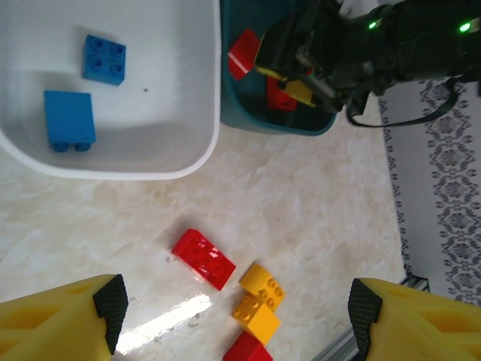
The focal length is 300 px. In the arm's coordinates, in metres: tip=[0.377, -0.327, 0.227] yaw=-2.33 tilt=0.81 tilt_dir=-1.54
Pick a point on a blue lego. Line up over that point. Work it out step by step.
Blue lego: at (104, 56)
Where the gripper would land: (96, 236)
Offset right in the picture ≈ -0.007 m, ignoring height (the point only appears right of the landing spot because of the viewpoint)
Offset up in the picture ≈ 0.153 m
Picture right, in the arm's axes = (cos(yaw), sin(yaw)) = (cos(-2.33), sin(-2.33)) = (-0.688, -0.725)
Picture up, in the arm's axes = (-sin(yaw), cos(yaw)) = (0.725, -0.688)
Move = offset right × picture right + offset up × picture up = -0.007 × (-0.688, -0.725) + 0.153 × (0.725, -0.688) = (0.116, -0.100) m
Target = tip + move = (0.377, -0.327) + (0.116, -0.100) = (0.493, -0.427) m
Distance to move = √(0.116² + (-0.100)²) = 0.153 m
Already lined up (within 0.02 m)? 0.153 ≥ 0.02, so no
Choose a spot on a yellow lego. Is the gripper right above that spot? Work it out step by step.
Yellow lego: at (252, 313)
Where the gripper would land: (96, 236)
Offset right in the picture ≈ 0.155 m
Offset up in the picture ≈ -0.088 m
Picture right, in the arm's axes = (cos(yaw), sin(yaw)) = (cos(-2.33), sin(-2.33)) = (-0.688, -0.725)
Picture up, in the arm's axes = (-sin(yaw), cos(yaw)) = (0.725, -0.688)
Move = offset right × picture right + offset up × picture up = 0.155 × (-0.688, -0.725) + (-0.088) × (0.725, -0.688) = (-0.170, -0.052) m
Target = tip + move = (0.377, -0.327) + (-0.170, -0.052) = (0.207, -0.379) m
Distance to move = √((-0.170)² + (-0.052)²) = 0.178 m
Lined up (within 0.02 m)? 0.178 ≥ 0.02, so no
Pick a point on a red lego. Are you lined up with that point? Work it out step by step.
Red lego: at (194, 248)
Where the gripper would land: (96, 236)
Offset right in the picture ≈ 0.085 m
Offset up in the picture ≈ -0.014 m
Picture right, in the arm's axes = (cos(yaw), sin(yaw)) = (cos(-2.33), sin(-2.33)) = (-0.688, -0.725)
Picture up, in the arm's axes = (-sin(yaw), cos(yaw)) = (0.725, -0.688)
Move = offset right × picture right + offset up × picture up = 0.085 × (-0.688, -0.725) + (-0.014) × (0.725, -0.688) = (-0.069, -0.052) m
Target = tip + move = (0.377, -0.327) + (-0.069, -0.052) = (0.308, -0.379) m
Distance to move = √((-0.069)² + (-0.052)²) = 0.086 m
Lined up (within 0.02 m)? 0.086 ≥ 0.02, so no
